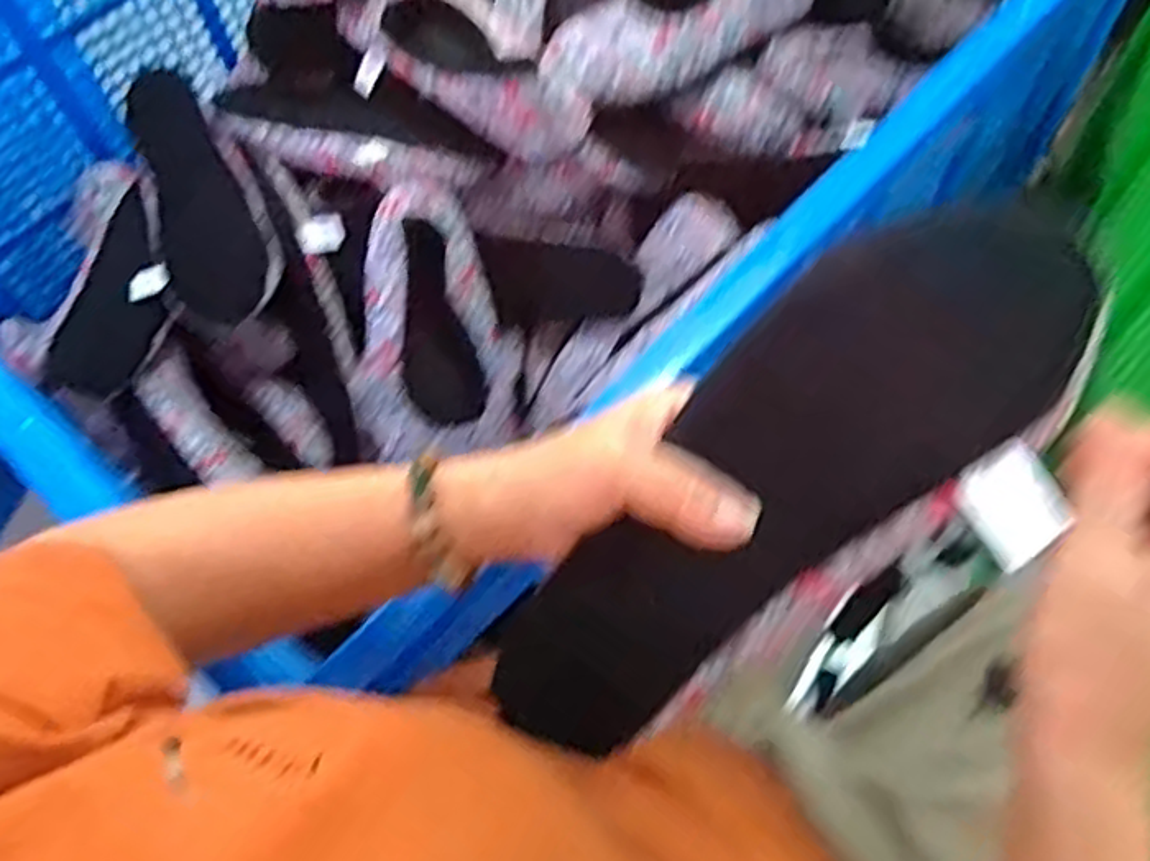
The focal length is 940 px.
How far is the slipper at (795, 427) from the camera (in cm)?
34.2
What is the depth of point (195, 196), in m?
0.786
